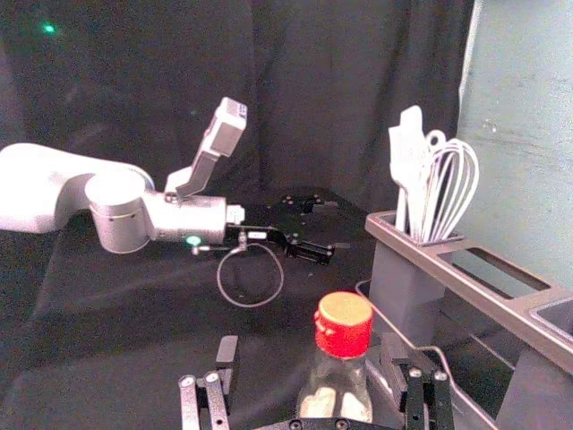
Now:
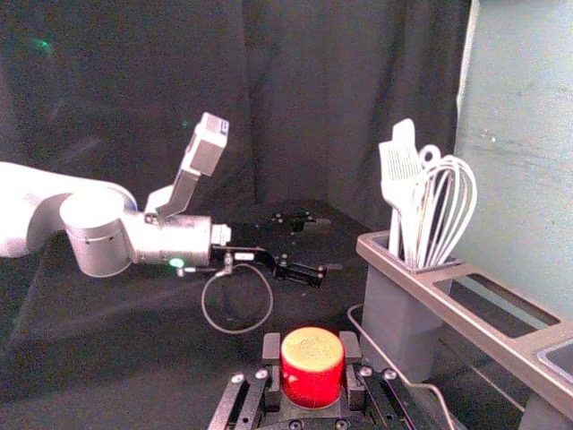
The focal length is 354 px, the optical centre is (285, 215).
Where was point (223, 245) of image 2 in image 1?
[238, 224]
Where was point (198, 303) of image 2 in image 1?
[211, 280]
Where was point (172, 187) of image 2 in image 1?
[191, 168]
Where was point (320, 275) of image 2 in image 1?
[329, 253]
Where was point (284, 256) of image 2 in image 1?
[295, 235]
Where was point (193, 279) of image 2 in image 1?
[204, 259]
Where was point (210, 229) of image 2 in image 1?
[225, 209]
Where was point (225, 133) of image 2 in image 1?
[244, 116]
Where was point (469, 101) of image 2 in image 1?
[471, 93]
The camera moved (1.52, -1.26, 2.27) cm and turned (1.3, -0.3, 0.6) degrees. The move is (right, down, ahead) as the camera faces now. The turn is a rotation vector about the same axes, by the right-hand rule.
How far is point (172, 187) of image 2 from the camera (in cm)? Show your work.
Same point in image 1: (191, 168)
Lens distortion: small
Without the rotation = (191, 168) rotated by (-1.3, 0.3, -0.6) degrees = (193, 177)
Shift in x = 193 - 172 = 21 px
Pixels from centre = 193 - 285 = -92 px
Depth = (focal length * move right - pixels from centre * move ahead) / shift = (354 * 1.52 - (-92) * 2.27) / 21 = (538.08 - (-208.84)) / 21 = 746.92 / 21 = 35.6 cm
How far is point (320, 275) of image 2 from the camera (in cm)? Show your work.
Same point in image 1: (329, 253)
Lens distortion: small
Without the rotation = (329, 253) rotated by (-1.3, 0.3, -0.6) degrees = (331, 261)
Shift in y = 261 - 275 = -14 px
Pixels from centre = 261 - 215 = 46 px
Depth = (focal length * move down - pixels from centre * move ahead) / shift = (354 * (-1.26) - 46 * 2.27) / (-14) = (-446.04 - 104.42) / (-14) = -550.46 / (-14) = 39.3 cm
